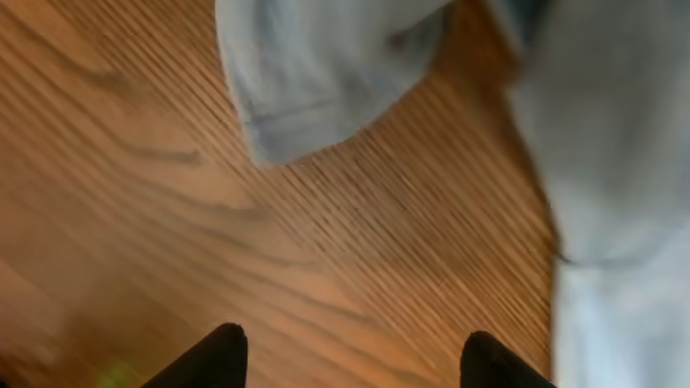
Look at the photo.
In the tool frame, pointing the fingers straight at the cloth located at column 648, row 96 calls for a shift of 8.8 cm right and 4.1 cm up.
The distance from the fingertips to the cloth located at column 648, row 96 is 11.4 cm.
